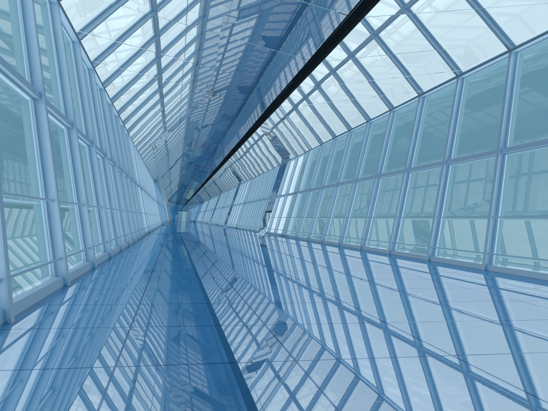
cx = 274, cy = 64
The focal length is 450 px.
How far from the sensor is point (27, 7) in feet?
20.2

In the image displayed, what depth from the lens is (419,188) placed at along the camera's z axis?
117ft

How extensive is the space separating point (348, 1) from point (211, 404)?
16.1ft

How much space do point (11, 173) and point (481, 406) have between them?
78.0 ft

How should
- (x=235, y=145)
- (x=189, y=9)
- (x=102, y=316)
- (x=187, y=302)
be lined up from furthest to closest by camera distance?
(x=235, y=145) → (x=189, y=9) → (x=187, y=302) → (x=102, y=316)

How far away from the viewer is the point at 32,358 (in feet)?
8.41

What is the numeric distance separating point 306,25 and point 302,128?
9.82 meters

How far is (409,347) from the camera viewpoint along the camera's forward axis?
3.00m

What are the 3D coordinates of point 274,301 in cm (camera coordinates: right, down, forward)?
(1, 239, 456)

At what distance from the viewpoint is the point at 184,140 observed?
19635mm

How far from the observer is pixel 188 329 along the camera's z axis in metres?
3.31

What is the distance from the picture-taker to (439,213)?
10.6 meters

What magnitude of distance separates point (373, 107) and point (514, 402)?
40.9 ft

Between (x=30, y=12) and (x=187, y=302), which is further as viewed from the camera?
(x=30, y=12)

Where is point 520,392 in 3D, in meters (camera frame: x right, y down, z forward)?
(1.21, 1.62, 2.23)

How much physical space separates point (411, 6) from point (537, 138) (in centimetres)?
4486

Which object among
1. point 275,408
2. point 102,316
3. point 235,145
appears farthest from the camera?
point 235,145

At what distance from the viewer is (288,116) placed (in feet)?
44.0

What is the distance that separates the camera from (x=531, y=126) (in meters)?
44.1

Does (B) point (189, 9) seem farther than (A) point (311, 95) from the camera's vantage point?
No

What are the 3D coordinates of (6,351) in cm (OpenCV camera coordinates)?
(-158, 170, 268)

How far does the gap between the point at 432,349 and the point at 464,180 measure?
129ft

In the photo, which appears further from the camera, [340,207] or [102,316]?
[340,207]
